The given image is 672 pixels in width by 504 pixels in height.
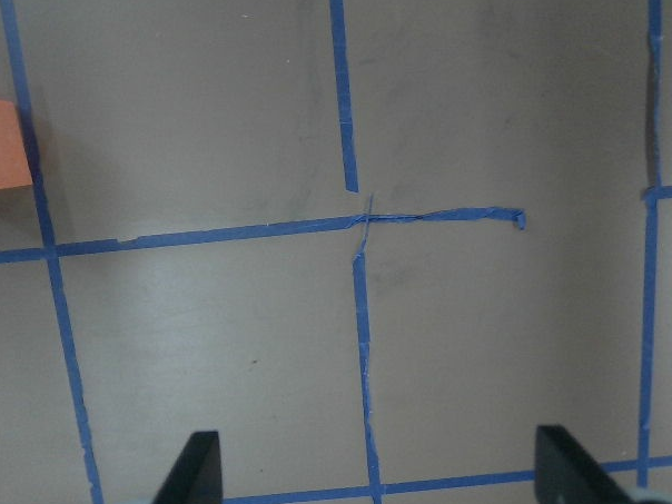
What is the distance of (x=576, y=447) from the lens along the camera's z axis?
0.13 metres

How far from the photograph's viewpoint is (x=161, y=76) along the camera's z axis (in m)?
0.39

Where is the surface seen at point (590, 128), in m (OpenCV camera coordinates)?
(0.197, -0.096, 0.400)

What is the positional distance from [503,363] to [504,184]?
15.0cm

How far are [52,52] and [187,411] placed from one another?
30.0 cm

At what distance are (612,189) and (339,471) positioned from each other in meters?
0.33

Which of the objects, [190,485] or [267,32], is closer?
[190,485]

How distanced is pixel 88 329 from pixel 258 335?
0.457ft

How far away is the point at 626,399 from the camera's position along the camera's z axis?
44.3 centimetres

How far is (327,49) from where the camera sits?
38.6 cm

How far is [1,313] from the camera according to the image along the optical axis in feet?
1.37

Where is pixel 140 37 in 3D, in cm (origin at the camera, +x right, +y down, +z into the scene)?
(-14.5, -15.9, 38.2)

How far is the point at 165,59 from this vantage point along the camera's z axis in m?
0.39

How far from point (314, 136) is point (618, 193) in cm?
24.4

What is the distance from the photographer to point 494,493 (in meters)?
0.46

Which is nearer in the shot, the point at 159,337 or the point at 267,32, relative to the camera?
the point at 267,32

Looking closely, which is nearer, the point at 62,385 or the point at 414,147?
the point at 414,147

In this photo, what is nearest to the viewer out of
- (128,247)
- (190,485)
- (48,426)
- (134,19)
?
(190,485)

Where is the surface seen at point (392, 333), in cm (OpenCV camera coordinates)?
(4.6, 6.7, 42.8)

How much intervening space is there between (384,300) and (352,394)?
0.09 metres

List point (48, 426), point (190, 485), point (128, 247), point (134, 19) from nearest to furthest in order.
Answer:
point (190, 485)
point (134, 19)
point (128, 247)
point (48, 426)

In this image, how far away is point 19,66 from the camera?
38.5 centimetres

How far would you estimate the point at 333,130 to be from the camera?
397mm
